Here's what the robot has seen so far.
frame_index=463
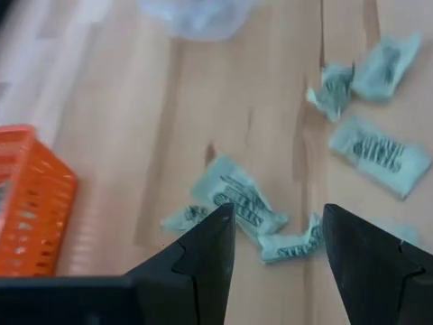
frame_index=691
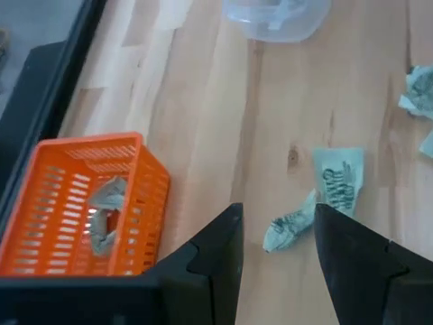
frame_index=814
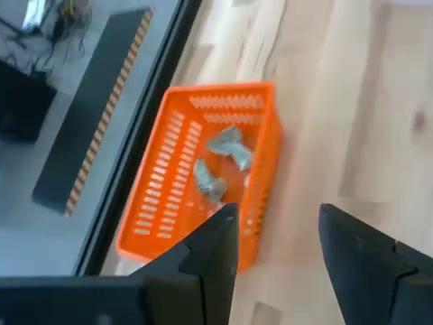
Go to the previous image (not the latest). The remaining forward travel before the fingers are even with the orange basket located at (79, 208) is 0.141 m.
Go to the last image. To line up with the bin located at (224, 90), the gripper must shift left.
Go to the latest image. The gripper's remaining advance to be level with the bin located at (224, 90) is 0.152 m.
